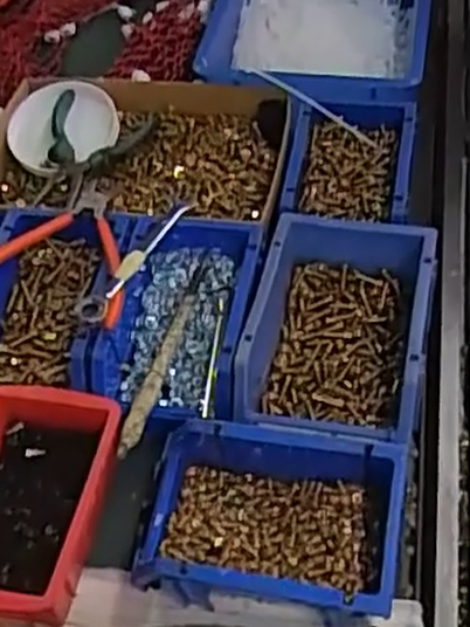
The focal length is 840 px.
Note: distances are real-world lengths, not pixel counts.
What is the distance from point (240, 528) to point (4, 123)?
1.450 ft

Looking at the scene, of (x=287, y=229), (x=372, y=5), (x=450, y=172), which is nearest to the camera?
(x=287, y=229)

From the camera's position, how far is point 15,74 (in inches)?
34.44

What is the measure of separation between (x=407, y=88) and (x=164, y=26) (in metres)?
0.316

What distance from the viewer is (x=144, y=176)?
75.6cm

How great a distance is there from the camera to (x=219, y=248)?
2.187 ft

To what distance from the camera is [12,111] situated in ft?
2.533

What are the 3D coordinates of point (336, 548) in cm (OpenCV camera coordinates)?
(6.4, 14.7, 52.9)

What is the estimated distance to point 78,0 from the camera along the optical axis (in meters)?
0.949

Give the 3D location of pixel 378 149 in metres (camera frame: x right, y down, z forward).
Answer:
(0.123, -0.142, 0.716)

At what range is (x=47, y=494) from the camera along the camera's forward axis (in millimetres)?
595

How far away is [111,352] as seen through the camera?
2.051 ft

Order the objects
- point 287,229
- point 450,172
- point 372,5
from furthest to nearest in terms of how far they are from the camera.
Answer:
1. point 372,5
2. point 450,172
3. point 287,229

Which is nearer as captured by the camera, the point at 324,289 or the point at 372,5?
the point at 324,289

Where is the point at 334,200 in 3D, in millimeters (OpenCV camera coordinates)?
(82, -92, 683)

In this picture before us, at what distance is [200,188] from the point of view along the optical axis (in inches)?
28.65

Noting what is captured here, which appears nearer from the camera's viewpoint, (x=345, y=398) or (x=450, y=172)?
(x=345, y=398)

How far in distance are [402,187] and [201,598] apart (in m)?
0.334

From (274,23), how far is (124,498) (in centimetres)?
49.5

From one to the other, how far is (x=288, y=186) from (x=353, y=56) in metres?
0.228

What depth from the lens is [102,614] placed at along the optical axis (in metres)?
0.547

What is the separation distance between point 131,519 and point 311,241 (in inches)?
9.56

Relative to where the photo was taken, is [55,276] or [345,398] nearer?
[345,398]
